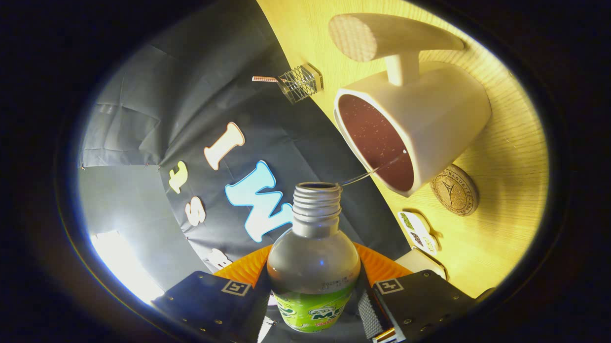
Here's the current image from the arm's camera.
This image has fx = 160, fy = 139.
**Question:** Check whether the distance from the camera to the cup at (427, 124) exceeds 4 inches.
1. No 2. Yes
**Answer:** 1

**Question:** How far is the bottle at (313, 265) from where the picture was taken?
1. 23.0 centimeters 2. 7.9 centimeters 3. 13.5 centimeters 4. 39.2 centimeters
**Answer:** 2

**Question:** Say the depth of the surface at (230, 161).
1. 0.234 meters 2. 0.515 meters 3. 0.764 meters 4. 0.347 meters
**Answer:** 3

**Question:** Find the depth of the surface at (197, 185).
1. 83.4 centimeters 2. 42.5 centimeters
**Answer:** 1

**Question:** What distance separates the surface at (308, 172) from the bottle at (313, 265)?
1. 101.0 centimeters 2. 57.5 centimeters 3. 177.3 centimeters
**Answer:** 2

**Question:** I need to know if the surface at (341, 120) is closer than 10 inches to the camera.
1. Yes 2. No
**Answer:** 1

